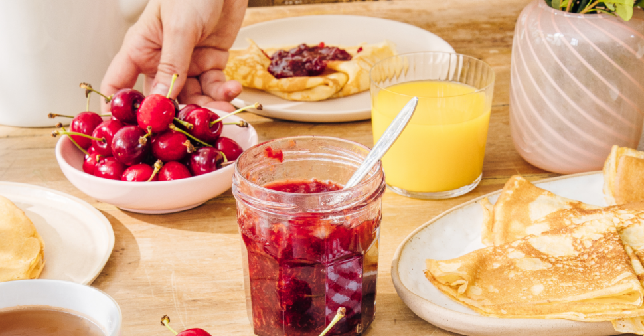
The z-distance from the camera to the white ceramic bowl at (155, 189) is 20.4 in.
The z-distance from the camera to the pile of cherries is 21.3 in.
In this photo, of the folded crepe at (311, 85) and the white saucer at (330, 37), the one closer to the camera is the folded crepe.
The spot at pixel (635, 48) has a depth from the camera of 20.7 in.
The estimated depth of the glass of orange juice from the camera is 21.2 in.
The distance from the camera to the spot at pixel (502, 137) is 25.2 in.
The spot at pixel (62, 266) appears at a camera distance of 19.5 in.
